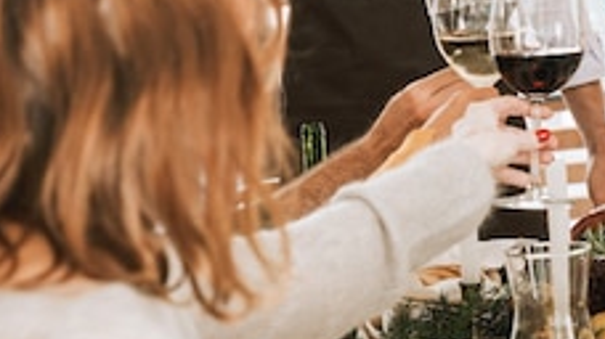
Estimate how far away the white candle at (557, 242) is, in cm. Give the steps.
Opposite edges: (553, 157), (568, 325)
Actual size ≈ 15.0 cm
Size in the image = √((568 - 553)² + (325 - 157)²) = 169 px
Focal length ≈ 1810 px
Distance = focal length · actual size / size in the image = 1810 · 15.0 / 169 = 160.7 cm
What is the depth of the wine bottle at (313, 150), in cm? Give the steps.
Opposite edges: (308, 122), (313, 168)
Actual size ≈ 7.2 cm
Size in the image = √((313 - 308)² + (168 - 122)²) = 46 px
Distance = focal length · actual size / size in the image = 1810 · 7.2 / 46 = 283.3 cm
